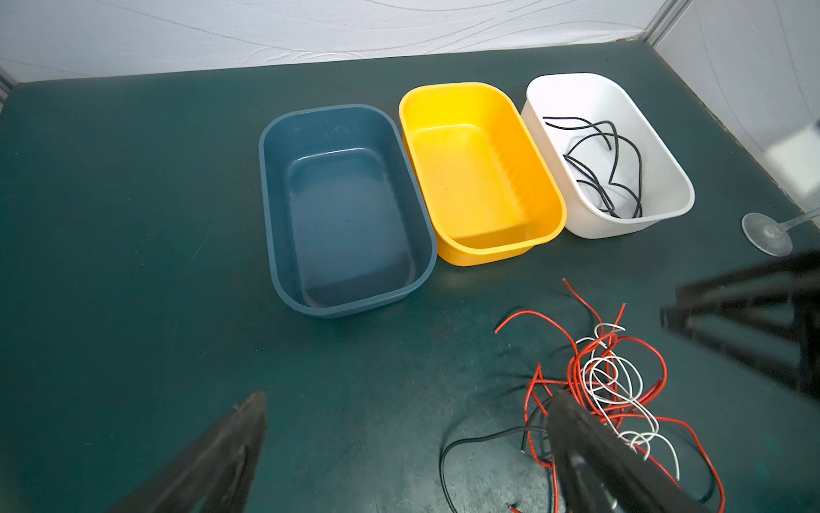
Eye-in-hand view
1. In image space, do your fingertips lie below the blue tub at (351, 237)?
yes
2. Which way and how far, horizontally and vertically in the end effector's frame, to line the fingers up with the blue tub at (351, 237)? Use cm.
left: 6.1 cm, then down: 6.4 cm
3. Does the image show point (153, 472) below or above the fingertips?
below
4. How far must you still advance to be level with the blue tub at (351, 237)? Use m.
0.266 m
